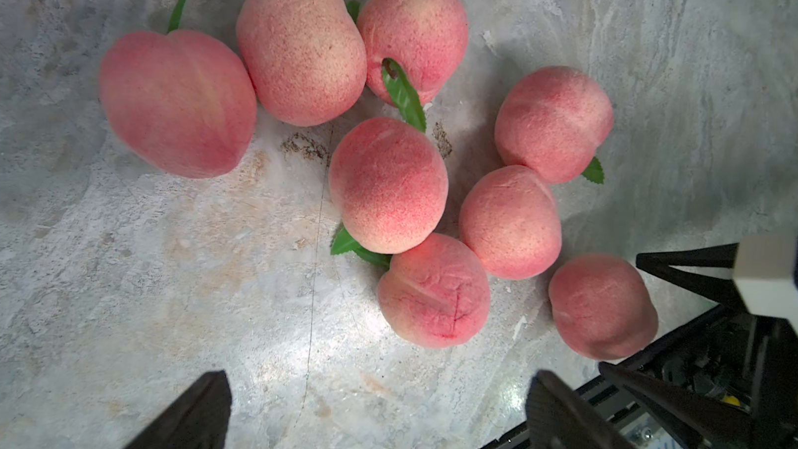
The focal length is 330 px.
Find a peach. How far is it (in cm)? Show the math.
Position in the image: (297, 32)
Endpoints: (247, 68), (355, 27)
Size in pixels = √((355 − 247)² + (68 − 27)²) = 116 px
Actual size ≈ 6.5 cm
Depth = focal length × actual size ÷ size in pixels = 330 × 6.5 ÷ 116 = 18.5 cm
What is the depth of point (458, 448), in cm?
29.3
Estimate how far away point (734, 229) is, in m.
0.390
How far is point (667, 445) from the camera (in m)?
0.365
